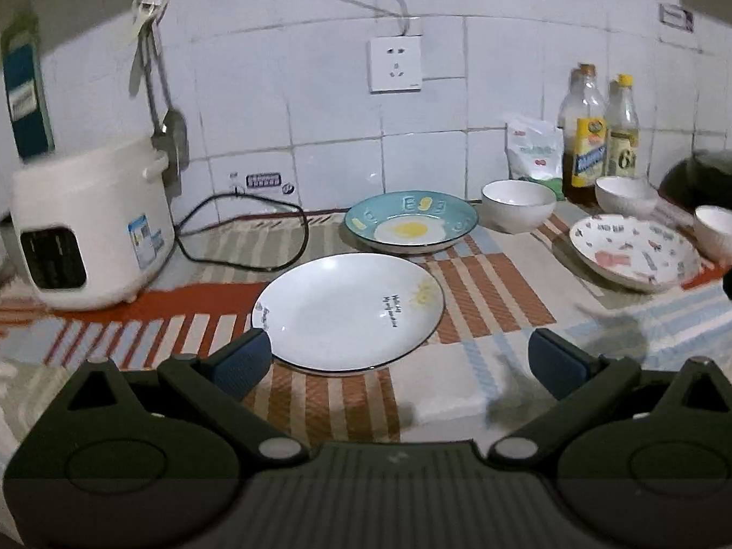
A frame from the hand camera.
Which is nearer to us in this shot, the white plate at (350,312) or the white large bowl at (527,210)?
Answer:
The white plate.
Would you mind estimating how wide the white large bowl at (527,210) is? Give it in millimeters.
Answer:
109 millimeters.
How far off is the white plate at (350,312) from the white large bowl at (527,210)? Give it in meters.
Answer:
0.292 meters.
